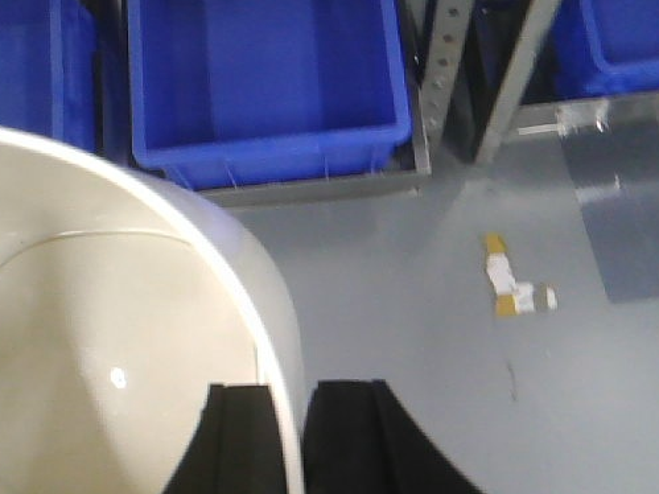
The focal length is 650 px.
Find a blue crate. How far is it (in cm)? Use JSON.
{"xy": [268, 75], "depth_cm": 111.0}
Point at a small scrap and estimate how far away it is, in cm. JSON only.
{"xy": [518, 299], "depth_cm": 103.9}
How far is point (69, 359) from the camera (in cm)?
18.7
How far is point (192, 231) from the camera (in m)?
0.117
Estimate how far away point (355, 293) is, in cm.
109.6
